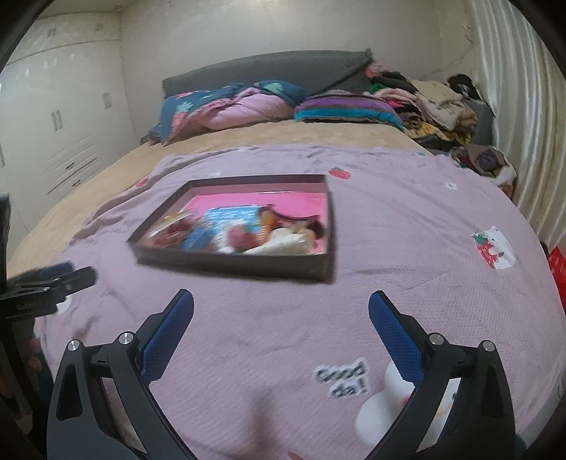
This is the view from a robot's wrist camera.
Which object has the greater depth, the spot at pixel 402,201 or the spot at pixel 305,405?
The spot at pixel 402,201
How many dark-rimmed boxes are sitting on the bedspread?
Just one
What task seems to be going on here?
Possibly sorting or picking up items
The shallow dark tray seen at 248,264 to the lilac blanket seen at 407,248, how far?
210 millimetres
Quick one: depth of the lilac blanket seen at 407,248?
259 millimetres
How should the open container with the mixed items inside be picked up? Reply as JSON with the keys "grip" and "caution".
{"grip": "hold it firmly by its rim or opposite sides", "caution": "keep it level so the loose items don't spill out"}
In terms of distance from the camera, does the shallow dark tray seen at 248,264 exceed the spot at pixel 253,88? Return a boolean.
False
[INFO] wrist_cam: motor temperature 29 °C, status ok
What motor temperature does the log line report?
The log line reports a motor temperature of 29 °C.
